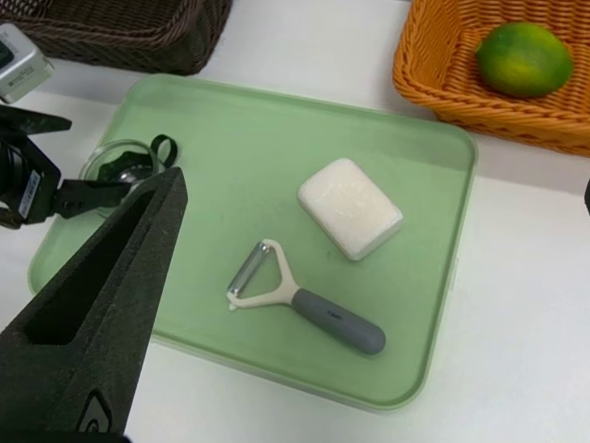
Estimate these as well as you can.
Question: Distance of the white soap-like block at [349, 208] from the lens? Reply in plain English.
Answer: Roughly 46.0 cm.

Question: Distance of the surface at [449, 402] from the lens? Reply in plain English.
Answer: Roughly 40.3 cm.

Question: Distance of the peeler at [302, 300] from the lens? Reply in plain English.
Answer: Roughly 44.4 cm.

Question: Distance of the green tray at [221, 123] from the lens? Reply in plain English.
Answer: Roughly 56.1 cm.

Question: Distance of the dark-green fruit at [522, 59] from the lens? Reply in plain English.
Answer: Roughly 43.7 cm.

